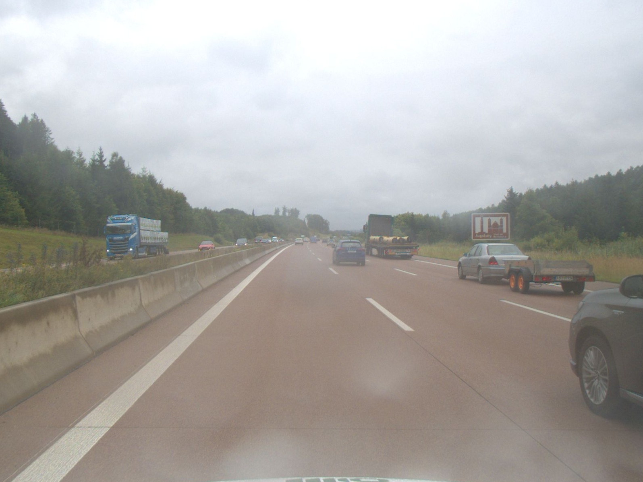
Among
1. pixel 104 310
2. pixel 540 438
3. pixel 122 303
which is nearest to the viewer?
pixel 540 438

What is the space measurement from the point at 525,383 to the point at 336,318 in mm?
5885

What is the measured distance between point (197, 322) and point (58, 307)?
14.3ft

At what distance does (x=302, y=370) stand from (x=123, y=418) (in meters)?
2.63

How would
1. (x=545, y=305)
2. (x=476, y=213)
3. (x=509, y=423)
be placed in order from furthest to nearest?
(x=476, y=213)
(x=545, y=305)
(x=509, y=423)

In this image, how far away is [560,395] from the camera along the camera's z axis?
657 cm

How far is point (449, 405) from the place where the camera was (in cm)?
615

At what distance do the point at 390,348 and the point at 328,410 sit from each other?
11.4 feet

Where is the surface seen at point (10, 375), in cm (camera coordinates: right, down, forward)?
(-291, 120, 601)

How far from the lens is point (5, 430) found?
511cm

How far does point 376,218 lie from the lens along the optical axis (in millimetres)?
63650

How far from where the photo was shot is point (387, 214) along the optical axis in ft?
211

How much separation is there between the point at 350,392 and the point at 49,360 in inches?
129

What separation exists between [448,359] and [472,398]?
6.89 feet

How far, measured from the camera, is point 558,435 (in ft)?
17.1

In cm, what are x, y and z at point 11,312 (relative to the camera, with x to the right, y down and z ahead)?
(-301, 67, 625)

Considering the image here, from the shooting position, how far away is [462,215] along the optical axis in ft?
170

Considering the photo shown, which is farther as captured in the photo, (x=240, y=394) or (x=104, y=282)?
(x=104, y=282)

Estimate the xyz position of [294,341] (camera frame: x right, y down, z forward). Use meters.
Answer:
(-0.41, 1.45, 9.82)

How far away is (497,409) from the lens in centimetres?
603

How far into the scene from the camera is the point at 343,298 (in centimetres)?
1679

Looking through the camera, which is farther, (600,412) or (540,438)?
(600,412)
